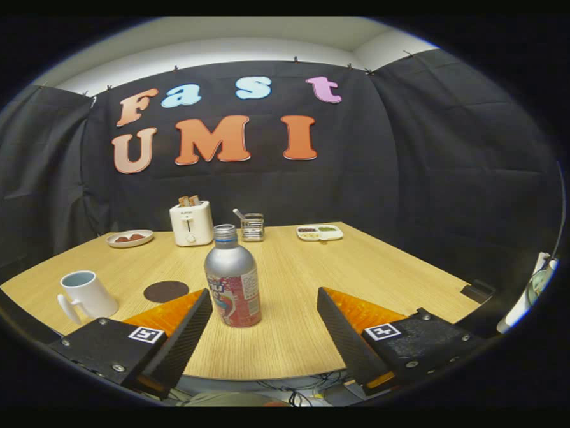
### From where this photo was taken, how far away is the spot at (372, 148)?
~0.87 meters

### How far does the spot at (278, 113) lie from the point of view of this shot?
~0.83 meters

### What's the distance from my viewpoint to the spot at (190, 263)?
~0.44 meters

